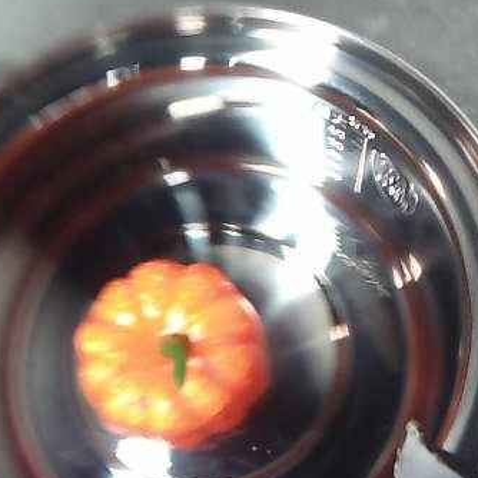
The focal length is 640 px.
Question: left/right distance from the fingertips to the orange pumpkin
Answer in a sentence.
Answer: The off-center distance of the orange pumpkin from the gripper centerline is 0.1 cm to the left.

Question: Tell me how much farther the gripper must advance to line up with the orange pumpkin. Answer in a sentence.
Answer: The remaining forward travel before the fingers are even with the orange pumpkin is 11.1 cm.

